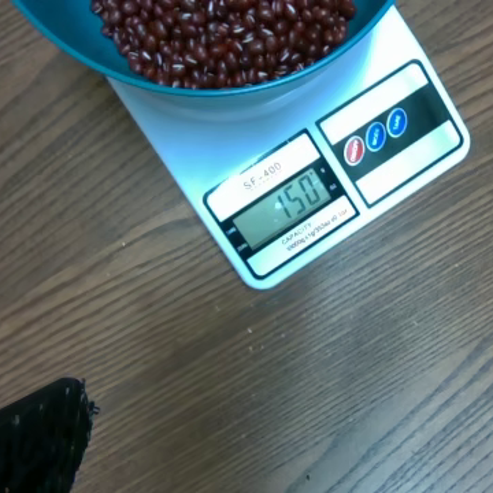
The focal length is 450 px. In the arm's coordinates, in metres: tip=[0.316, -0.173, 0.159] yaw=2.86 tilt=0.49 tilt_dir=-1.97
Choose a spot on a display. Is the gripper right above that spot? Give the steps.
Display: pixel (300, 196)
Spot straight below the gripper: (287, 312)
Error right in the image: about 0.006 m
Error up in the image: about 0.066 m
Image right, in the arm's axes = (cos(yaw), sin(yaw)) = (cos(2.86), sin(2.86)) = (-0.961, 0.278)
Image up, in the arm's axes = (-sin(yaw), cos(yaw)) = (-0.278, -0.961)
Move = error right * image right + error up * image up = 0.006 * (-0.961, 0.278) + 0.066 * (-0.278, -0.961) = (-0.024, -0.062) m
New position = tip + move = (0.316, -0.173) + (-0.024, -0.062) = (0.292, -0.235) m
Distance to move = sqrt((-0.024)^2 + (-0.062)^2) = 0.066 m
Lined up (within 0.02 m)? 0.066 >= 0.02, so no
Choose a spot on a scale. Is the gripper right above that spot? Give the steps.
Scale: pixel (292, 166)
Spot straight below the gripper: (287, 312)
Error right in the image: about 0.001 m
Error up in the image: about 0.082 m
Image right, in the arm's axes = (cos(yaw), sin(yaw)) = (cos(2.86), sin(2.86)) = (-0.961, 0.278)
Image up, in the arm's axes = (-sin(yaw), cos(yaw)) = (-0.278, -0.961)
Move = error right * image right + error up * image up = 0.001 * (-0.961, 0.278) + 0.082 * (-0.278, -0.961) = (-0.024, -0.079) m
New position = tip + move = (0.316, -0.173) + (-0.024, -0.079) = (0.292, -0.252) m
Distance to move = sqrt((-0.024)^2 + (-0.079)^2) = 0.083 m
Lined up (within 0.02 m)? 0.083 >= 0.02, so no
